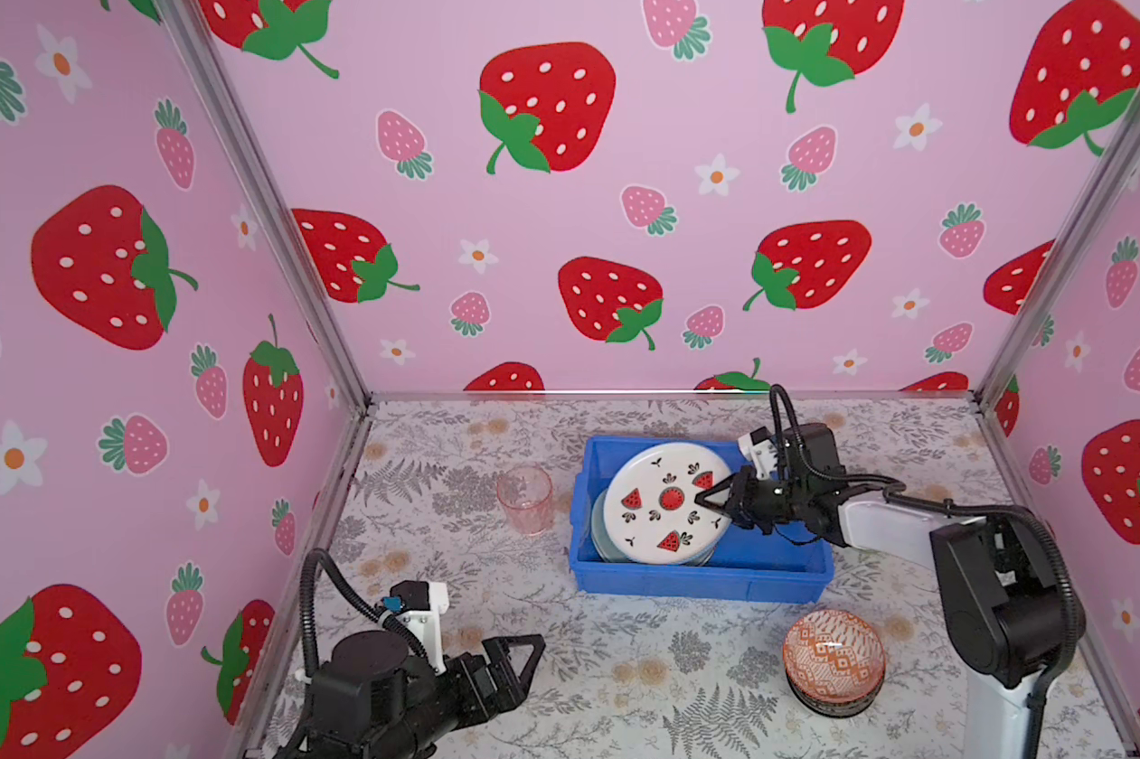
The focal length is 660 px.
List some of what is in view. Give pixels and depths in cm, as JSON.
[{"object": "red patterned bowl", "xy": [834, 661], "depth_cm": 83.7}, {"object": "pink translucent cup", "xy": [526, 494], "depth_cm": 109.1}]
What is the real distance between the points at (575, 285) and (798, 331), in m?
0.402
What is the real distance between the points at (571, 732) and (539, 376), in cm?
65.6
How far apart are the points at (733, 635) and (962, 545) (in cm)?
44.3
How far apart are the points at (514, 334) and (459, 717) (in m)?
0.743
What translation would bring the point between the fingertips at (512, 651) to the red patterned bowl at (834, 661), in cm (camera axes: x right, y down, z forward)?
38.4, 5.2, 13.0
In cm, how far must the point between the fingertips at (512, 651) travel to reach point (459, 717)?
10.9
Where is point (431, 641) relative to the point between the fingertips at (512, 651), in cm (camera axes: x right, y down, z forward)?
-5.9, -3.4, -8.5
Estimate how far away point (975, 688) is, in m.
0.600
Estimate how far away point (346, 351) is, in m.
1.183
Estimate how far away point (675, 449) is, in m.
1.016
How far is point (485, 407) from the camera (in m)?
1.233
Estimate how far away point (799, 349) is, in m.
1.204
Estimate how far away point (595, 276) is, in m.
1.088
